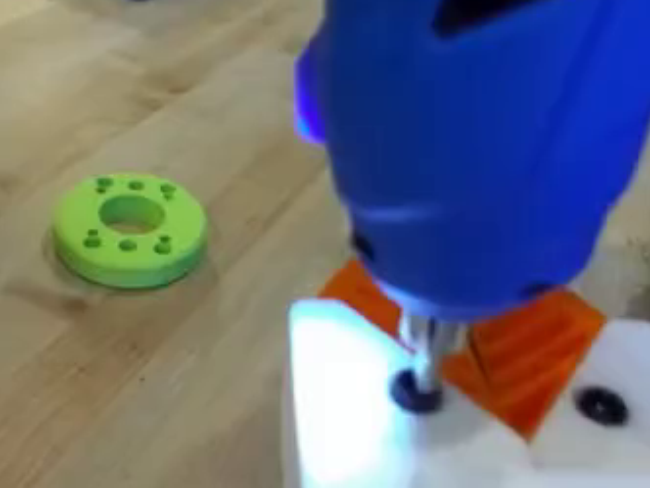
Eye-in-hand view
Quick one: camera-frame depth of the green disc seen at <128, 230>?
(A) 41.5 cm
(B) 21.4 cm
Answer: A
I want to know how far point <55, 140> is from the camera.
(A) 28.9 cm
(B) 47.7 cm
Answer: B
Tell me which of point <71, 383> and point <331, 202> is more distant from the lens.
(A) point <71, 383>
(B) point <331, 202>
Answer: B
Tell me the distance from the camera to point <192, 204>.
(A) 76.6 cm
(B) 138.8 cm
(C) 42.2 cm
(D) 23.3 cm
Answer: C
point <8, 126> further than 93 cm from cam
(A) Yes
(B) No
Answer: B
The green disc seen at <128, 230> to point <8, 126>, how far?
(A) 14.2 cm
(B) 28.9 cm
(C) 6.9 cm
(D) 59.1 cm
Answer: A
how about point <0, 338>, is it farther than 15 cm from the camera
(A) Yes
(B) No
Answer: A
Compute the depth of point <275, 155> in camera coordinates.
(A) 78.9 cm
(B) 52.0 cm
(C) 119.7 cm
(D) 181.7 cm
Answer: B
